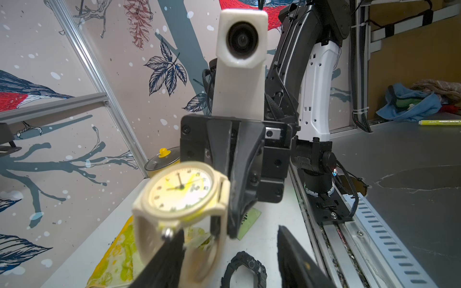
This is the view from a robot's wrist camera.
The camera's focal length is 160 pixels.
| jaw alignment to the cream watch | 17 mm to the left and 42 mm up |
